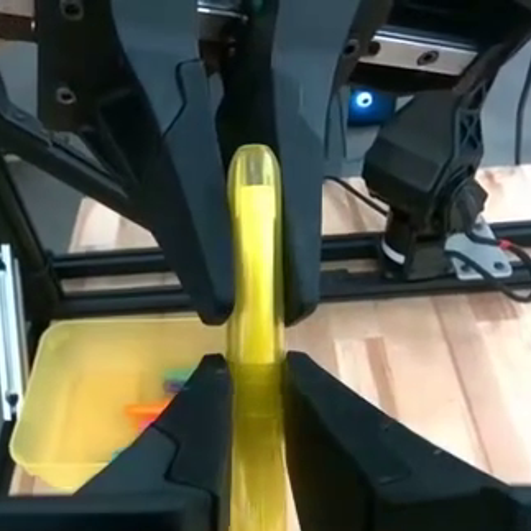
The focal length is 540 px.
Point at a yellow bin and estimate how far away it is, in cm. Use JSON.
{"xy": [94, 411], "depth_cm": 46.1}
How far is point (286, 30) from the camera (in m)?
0.111
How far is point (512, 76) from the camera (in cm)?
228.5
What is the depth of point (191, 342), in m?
0.462
